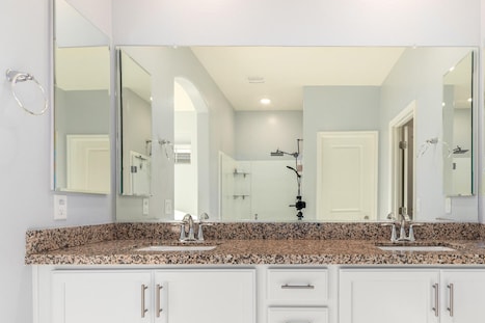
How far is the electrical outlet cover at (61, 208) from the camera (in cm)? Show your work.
Opposite edges: (60, 194), (60, 220)
Actual span ≈ 11.3 cm
Span in pixels = 220 - 194 = 26 px
Focal length ≈ 380 px
Depth = focal length · actual span / span in pixels = 380 · 11.3 / 26 = 165.2 cm
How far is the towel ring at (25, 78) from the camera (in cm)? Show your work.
Opposite edges: (10, 69), (38, 115)
Actual span ≈ 20.0 cm
Span in pixels = √((38 - 10)² + (115 - 69)²) = 54 px
Depth = focal length · actual span / span in pixels = 380 · 20.0 / 54 = 140.7 cm
